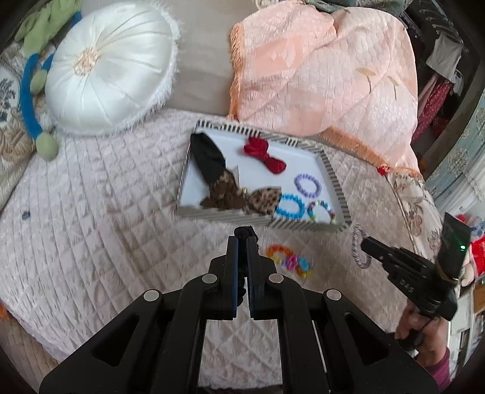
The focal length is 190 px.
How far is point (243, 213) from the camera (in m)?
0.276
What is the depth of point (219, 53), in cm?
38.2
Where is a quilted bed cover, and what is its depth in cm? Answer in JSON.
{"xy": [103, 237], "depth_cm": 22.2}
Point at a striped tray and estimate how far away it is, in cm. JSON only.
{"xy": [192, 189], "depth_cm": 31.6}
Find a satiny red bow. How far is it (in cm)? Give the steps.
Pixel: (256, 147)
Edge pixels: (248, 141), (285, 168)
Apparent size = √((285 - 248)² + (168 - 141)²) = 46 px
Real size ≈ 10.2 cm
Depth = focal length × real size / apparent size = 190 × 10.2 / 46 = 42.1 cm
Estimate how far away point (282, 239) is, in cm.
30.7
